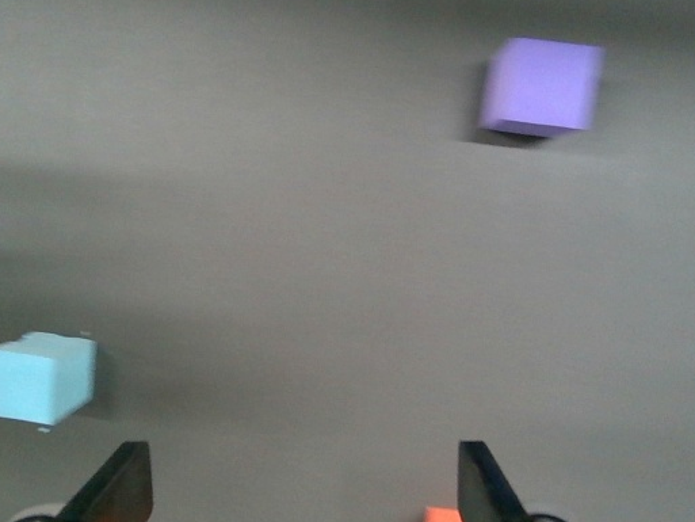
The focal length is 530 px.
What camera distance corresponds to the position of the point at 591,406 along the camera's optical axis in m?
0.486

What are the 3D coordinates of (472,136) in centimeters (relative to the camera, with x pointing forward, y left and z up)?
(46.1, -10.8, 10.8)

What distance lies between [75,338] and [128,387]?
0.069 metres

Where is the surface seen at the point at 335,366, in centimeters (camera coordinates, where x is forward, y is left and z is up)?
(48.7, 1.2, -9.9)

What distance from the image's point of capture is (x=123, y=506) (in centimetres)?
12.9

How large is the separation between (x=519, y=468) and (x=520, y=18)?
15.88 inches

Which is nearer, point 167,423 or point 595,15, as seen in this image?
point 595,15

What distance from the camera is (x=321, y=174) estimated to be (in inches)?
18.42

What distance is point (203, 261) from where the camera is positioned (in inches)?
18.87

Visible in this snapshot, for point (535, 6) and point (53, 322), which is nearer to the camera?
point (535, 6)

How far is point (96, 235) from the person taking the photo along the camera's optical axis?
479 millimetres

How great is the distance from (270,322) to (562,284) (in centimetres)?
26.7

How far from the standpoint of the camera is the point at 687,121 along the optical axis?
0.456 meters

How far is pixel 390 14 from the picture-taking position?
45.1cm

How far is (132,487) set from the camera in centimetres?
13.5

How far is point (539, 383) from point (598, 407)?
0.193 ft

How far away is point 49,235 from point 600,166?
0.503 m

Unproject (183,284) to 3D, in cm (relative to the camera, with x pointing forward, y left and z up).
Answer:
(48.3, 15.3, -2.2)

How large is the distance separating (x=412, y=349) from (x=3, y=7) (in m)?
0.479

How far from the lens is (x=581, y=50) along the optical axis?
39.7cm
